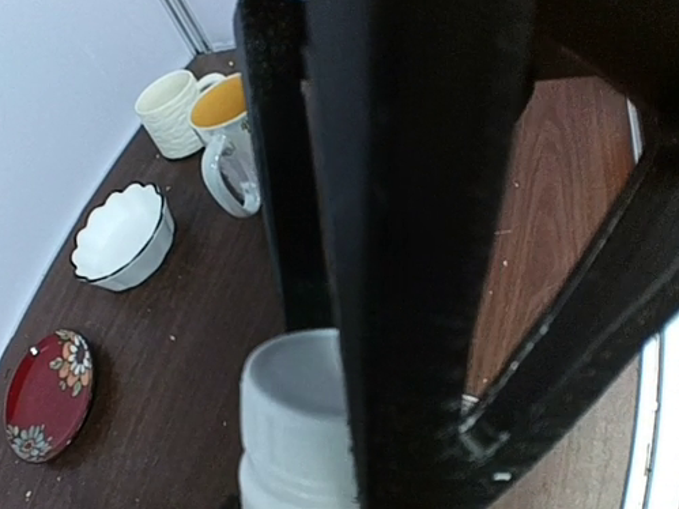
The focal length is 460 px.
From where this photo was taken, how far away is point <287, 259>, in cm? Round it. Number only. 9
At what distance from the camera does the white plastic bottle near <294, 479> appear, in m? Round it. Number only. 0.06
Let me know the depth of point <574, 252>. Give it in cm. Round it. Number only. 35
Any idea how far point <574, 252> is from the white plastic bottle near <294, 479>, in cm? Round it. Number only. 36
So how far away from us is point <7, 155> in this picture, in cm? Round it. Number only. 51
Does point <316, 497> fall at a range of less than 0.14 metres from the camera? Yes
